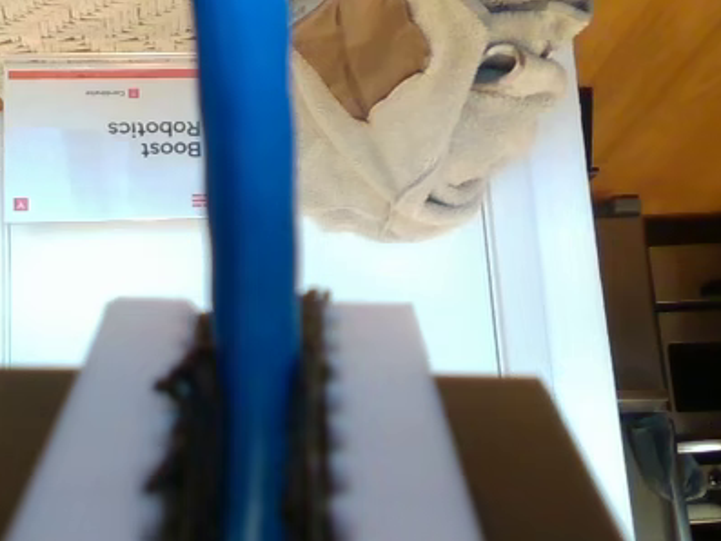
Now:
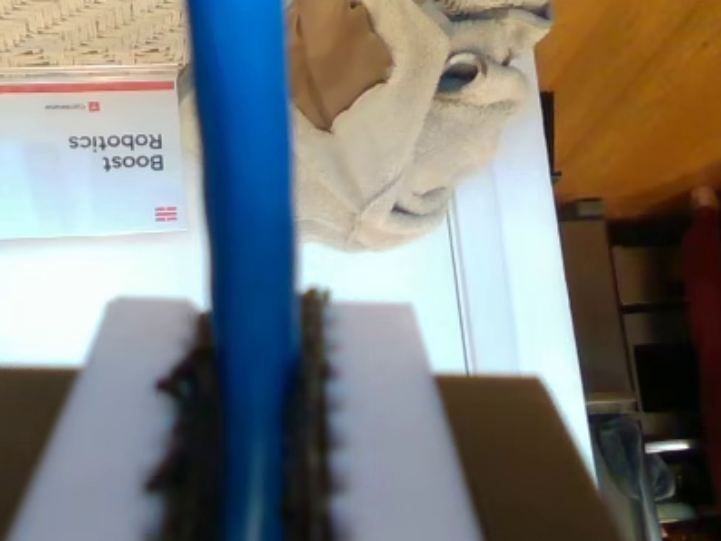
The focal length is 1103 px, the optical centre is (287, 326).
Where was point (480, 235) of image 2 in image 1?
[515, 227]
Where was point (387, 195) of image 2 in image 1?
[422, 185]
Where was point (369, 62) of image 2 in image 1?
[407, 52]
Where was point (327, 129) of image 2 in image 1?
[364, 119]
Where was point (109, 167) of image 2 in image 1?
[148, 153]
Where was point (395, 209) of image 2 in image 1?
[429, 200]
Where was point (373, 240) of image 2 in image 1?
[407, 231]
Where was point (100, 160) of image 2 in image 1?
[139, 146]
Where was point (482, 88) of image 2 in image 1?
[519, 79]
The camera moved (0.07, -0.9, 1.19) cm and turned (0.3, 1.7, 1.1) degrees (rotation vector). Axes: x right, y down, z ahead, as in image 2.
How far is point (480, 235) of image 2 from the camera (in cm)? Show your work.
Same point in image 1: (515, 227)
Lens distortion: small
Corrected for the turn = (515, 227) rotated by (-0.3, -1.7, -1.1) degrees = (479, 229)
Disparity in y = 229 - 235 = -6 px, too small to triangulate
Estimated depth ~ 181.4 cm
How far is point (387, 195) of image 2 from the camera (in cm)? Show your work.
Same point in image 1: (422, 185)
Lens distortion: small
Corrected for the turn = (422, 185) rotated by (-0.3, -1.7, -1.1) degrees = (386, 189)
Disparity in y = 189 - 195 = -6 px, too small to triangulate
Estimated depth ~ 159.6 cm
